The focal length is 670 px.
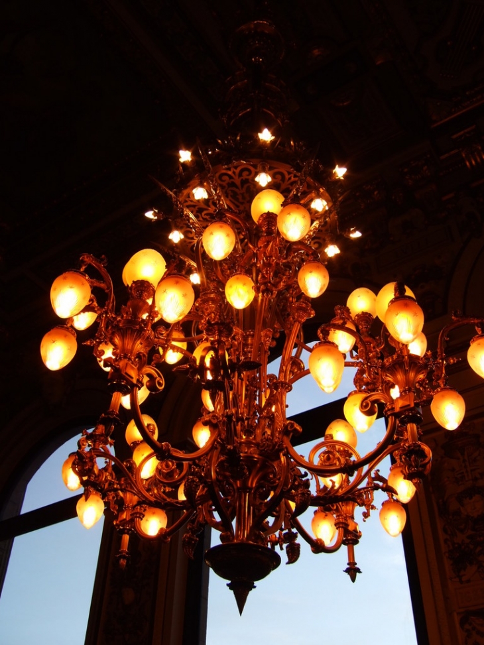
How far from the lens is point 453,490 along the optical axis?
4090mm

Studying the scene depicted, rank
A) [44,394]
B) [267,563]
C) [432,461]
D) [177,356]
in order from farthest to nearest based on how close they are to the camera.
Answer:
[44,394]
[432,461]
[177,356]
[267,563]

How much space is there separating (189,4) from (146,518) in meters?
3.87

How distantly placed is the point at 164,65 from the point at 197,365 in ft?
10.8

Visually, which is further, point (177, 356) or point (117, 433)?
point (117, 433)

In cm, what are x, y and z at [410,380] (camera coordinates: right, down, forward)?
(71, 24, 280)

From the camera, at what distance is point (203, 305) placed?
338 cm

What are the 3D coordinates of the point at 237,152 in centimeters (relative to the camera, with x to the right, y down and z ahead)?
(-3, -98, 386)

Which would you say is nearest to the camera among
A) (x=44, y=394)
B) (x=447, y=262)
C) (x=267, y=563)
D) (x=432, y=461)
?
(x=267, y=563)

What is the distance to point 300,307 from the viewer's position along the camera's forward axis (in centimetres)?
354

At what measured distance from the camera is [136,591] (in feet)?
15.9

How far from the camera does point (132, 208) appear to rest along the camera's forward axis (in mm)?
6477

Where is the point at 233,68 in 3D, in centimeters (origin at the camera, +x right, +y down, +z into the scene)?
(-7, -206, 543)

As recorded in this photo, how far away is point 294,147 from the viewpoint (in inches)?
153

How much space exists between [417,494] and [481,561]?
1.82 feet

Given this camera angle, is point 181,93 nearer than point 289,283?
No

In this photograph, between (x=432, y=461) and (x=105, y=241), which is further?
(x=105, y=241)

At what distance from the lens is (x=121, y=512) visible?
309cm

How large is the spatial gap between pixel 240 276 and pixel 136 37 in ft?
10.3

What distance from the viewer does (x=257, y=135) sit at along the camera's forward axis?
12.7 ft

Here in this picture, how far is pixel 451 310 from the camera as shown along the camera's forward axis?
16.1ft

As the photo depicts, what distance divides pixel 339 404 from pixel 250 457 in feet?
7.36

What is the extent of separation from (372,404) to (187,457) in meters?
0.82
